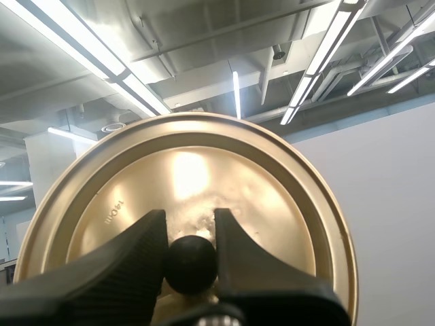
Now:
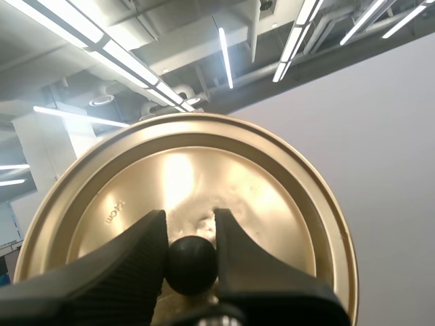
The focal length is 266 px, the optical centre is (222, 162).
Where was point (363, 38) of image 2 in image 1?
[370, 91]
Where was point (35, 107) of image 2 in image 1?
[49, 128]
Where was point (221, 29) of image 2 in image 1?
[235, 72]
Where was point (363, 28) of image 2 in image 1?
[370, 82]
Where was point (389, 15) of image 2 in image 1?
[394, 73]
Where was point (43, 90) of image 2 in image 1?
[59, 113]
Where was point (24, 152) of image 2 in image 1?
[30, 170]
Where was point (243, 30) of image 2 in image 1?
[256, 74]
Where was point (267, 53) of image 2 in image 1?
[276, 97]
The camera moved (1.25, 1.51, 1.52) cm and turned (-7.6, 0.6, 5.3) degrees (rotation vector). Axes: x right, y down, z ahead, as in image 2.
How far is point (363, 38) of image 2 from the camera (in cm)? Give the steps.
Same point in image 1: (370, 91)
Lens distortion: small
Without the rotation = (370, 91) rotated by (7.6, -0.6, -5.3) degrees = (364, 38)
Shift in x = 364 - 363 = 1 px, too small to triangulate
Depth by eye ≈ 508.1 cm
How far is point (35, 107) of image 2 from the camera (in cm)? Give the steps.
Same point in image 1: (49, 128)
Lens distortion: small
Without the rotation = (49, 128) rotated by (7.6, -0.6, -5.3) degrees = (37, 108)
Shift in x = 37 - 35 = 2 px, too small to triangulate
Depth by eye ≈ 282.3 cm
